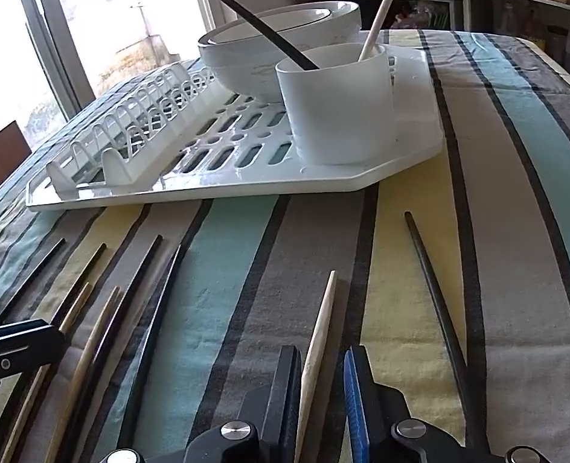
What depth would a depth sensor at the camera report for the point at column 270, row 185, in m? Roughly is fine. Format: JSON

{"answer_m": 0.21}

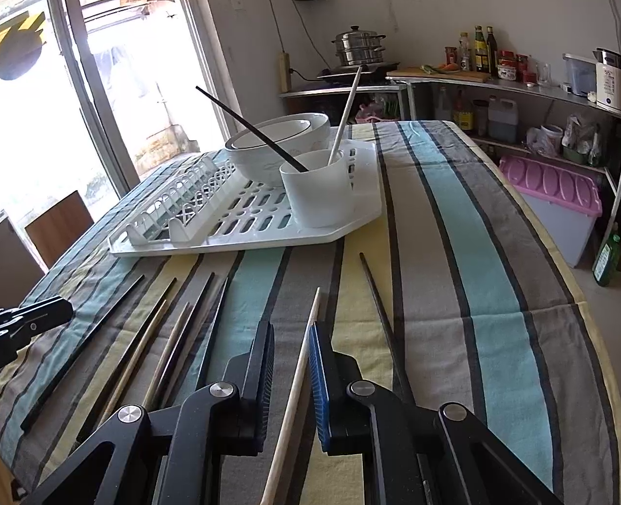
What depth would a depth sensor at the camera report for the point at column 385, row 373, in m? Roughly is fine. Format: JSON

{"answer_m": 0.18}

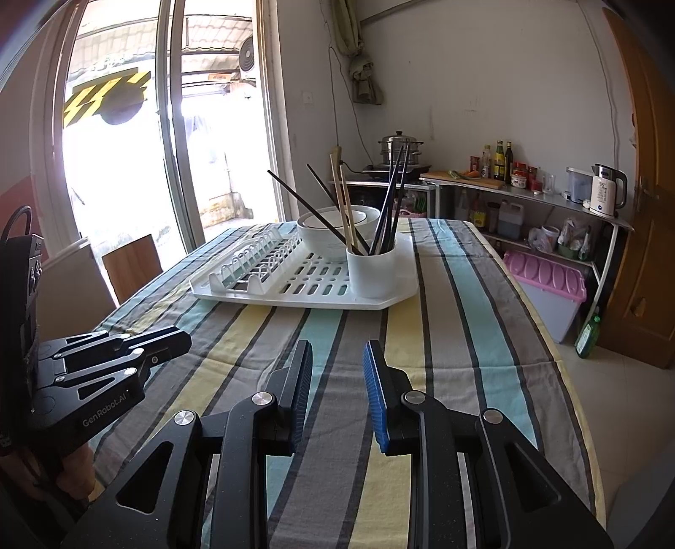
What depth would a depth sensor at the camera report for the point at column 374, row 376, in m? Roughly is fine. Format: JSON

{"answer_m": 0.09}

